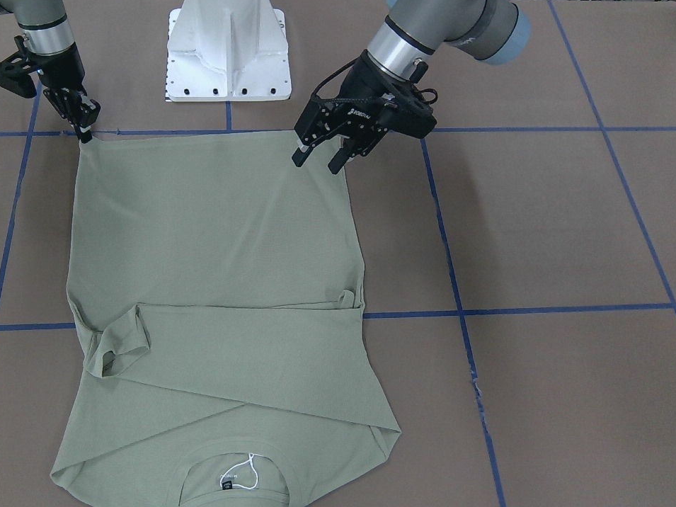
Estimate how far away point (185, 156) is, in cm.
96.8
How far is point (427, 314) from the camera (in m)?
0.851
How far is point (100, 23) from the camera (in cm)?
111.8
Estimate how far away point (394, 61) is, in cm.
60.1
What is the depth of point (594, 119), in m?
1.066
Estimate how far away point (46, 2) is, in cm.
72.4
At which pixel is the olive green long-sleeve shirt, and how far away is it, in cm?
(216, 299), 84.3 cm
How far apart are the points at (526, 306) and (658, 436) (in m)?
0.272
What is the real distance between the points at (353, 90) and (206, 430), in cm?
54.0
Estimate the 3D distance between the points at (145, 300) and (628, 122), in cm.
108.7
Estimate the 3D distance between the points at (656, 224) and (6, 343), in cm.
122.4
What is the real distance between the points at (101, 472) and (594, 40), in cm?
140.0
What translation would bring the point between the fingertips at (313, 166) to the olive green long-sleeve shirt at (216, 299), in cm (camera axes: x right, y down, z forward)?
-15.7, 21.1, 10.2
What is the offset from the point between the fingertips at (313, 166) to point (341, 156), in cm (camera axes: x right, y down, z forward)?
4.2, -1.4, -0.3
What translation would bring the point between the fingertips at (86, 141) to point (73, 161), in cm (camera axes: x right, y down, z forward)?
-2.7, 3.6, 1.1
